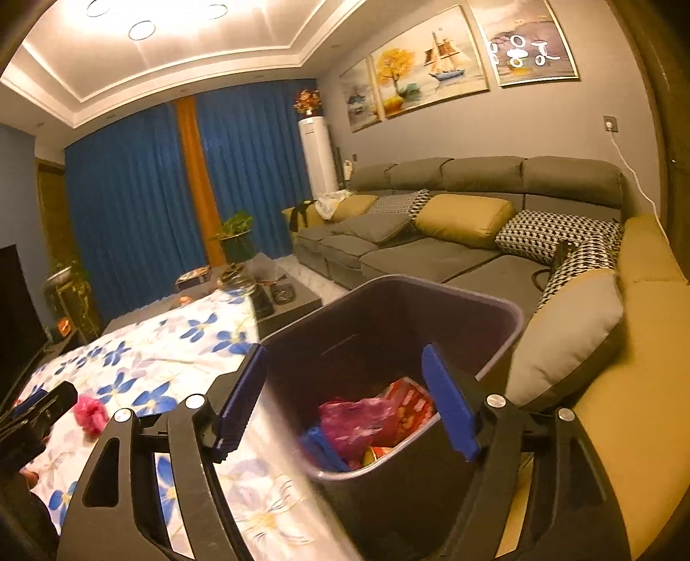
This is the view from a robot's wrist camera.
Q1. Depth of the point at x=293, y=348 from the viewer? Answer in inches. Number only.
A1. 13.1

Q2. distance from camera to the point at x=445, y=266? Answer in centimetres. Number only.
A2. 121.0

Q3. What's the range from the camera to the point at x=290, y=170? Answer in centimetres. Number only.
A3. 318.6

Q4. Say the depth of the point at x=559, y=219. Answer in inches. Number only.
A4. 35.1

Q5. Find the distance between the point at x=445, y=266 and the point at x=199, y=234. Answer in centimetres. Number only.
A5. 280.7

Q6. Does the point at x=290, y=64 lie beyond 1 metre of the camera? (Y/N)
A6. Y

